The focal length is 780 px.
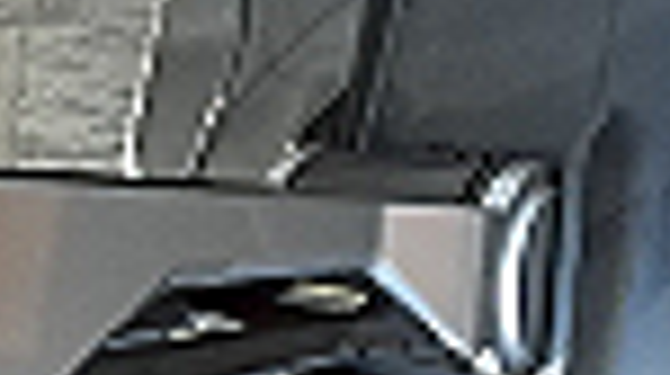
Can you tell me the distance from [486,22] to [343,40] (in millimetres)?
109

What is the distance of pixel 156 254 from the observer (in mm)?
247

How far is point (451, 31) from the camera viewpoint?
1.888 feet

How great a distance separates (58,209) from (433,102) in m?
0.38

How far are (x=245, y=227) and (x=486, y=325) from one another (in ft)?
0.57

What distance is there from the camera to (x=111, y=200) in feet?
0.77

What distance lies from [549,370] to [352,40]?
284 millimetres

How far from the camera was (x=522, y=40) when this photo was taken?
0.54m

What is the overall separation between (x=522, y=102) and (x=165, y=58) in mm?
334

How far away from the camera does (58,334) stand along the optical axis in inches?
8.87

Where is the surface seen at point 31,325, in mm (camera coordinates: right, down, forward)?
(-82, 37, 219)

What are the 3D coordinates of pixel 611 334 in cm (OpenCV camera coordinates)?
(16.0, 8.5, 44.2)

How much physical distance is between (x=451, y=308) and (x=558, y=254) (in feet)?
0.30

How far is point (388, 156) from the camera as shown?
482 millimetres

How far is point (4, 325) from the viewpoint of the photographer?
213 mm

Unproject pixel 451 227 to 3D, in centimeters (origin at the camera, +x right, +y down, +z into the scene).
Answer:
(5.6, 1.9, 37.0)

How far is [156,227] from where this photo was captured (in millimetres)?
246

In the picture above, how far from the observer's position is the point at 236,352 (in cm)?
29.1
